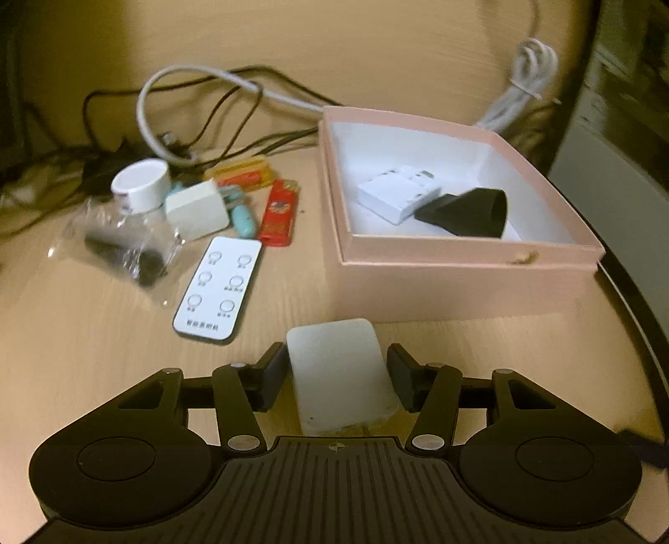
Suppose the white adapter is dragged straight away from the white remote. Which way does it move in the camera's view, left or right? Right
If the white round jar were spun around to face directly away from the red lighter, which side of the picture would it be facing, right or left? Left
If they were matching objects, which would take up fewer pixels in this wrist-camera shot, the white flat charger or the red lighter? The red lighter
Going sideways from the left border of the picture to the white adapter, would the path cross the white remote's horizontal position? Yes
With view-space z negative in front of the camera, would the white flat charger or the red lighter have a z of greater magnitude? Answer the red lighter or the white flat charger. The red lighter
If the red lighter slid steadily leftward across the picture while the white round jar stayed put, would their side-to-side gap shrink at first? Yes
